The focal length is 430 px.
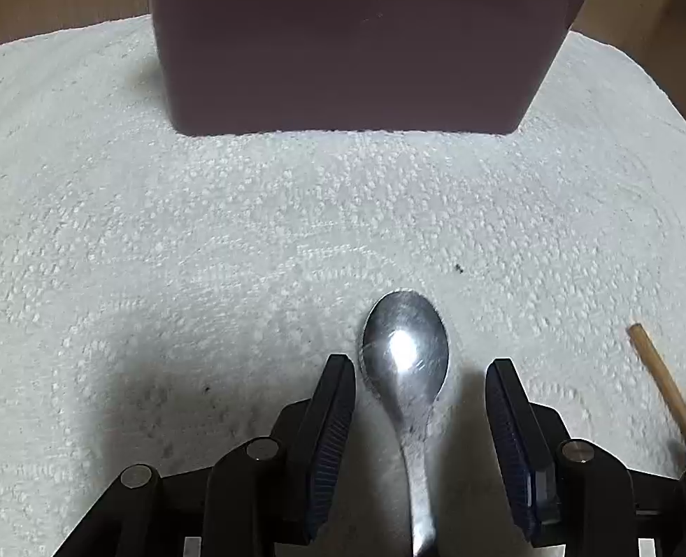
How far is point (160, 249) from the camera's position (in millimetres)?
148

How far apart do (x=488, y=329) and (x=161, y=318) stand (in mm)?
111

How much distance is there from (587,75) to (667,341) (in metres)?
0.216

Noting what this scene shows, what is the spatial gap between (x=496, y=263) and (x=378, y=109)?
8.6 cm

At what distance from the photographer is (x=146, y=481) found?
72 millimetres

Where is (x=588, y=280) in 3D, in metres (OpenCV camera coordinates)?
(0.101, 0.002, 0.157)

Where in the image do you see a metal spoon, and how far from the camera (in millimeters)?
[406, 349], 126 millimeters

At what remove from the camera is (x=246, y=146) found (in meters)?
0.180

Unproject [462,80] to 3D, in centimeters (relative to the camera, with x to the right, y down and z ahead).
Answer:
(5.1, -8.8, 17.2)

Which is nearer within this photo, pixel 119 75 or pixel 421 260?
pixel 421 260

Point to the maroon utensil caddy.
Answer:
[347,15]

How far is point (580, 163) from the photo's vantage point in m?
0.197

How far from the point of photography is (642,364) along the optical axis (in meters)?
0.138

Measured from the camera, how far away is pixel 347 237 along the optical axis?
0.159 m

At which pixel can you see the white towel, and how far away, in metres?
(137, 239), 0.149 metres

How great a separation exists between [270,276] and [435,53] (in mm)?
111

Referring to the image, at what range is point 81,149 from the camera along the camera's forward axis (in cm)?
17.1

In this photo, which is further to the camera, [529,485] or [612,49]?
[612,49]

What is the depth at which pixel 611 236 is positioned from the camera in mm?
172

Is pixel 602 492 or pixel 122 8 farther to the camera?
pixel 122 8
